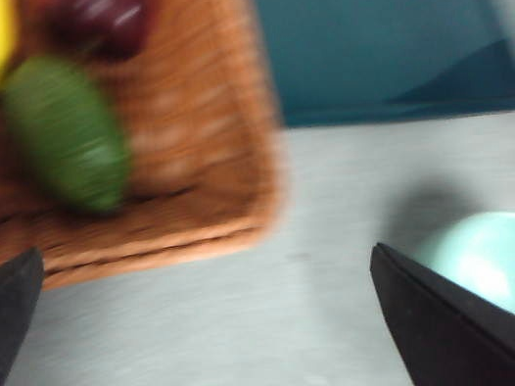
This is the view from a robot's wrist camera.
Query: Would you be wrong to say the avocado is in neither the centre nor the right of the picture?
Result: No.
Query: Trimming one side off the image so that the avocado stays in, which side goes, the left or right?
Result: Right.
